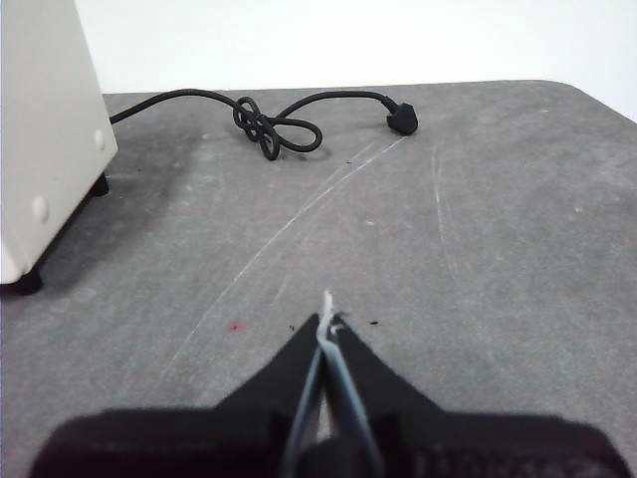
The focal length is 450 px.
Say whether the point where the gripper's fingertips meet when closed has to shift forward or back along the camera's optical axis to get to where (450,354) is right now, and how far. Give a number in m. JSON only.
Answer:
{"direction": "forward", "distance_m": 0.131}

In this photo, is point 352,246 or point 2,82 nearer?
point 2,82

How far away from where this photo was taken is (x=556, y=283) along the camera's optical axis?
0.314 m

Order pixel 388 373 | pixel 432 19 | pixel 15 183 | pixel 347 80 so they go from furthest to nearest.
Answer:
pixel 347 80
pixel 432 19
pixel 15 183
pixel 388 373

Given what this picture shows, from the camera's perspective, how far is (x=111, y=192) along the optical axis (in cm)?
43.7

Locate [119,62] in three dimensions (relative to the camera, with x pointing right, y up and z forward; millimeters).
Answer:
(-310, 263, 677)

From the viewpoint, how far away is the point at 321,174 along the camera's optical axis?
0.464 metres

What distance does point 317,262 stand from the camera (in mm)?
340

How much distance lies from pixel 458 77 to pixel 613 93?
9.83 inches

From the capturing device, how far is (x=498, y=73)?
0.696 metres

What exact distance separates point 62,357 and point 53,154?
144 mm

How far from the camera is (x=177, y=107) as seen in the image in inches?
25.49

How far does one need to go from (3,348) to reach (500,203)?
0.390 m

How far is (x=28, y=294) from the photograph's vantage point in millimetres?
314

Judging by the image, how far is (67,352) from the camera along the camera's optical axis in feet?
0.886

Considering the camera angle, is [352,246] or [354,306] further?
[352,246]

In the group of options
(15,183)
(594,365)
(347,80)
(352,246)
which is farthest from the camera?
(347,80)

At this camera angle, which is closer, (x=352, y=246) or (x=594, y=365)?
(x=594, y=365)

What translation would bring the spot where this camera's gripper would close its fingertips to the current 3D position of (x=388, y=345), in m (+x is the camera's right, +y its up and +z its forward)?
(0.038, -0.039, 0.138)

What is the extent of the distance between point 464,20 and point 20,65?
22.60 inches

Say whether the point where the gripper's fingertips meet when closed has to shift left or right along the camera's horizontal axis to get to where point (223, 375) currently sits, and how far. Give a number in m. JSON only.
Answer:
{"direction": "left", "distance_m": 0.058}

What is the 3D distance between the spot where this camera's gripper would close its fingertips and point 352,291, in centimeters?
18.0

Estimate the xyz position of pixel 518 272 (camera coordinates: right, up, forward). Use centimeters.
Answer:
(13.8, -2.5, 32.5)

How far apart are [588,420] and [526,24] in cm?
60.7

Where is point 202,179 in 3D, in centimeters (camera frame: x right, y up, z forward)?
(-12.6, 5.9, 45.8)

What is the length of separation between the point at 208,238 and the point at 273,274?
0.075m

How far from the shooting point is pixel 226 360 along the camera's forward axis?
0.263 metres
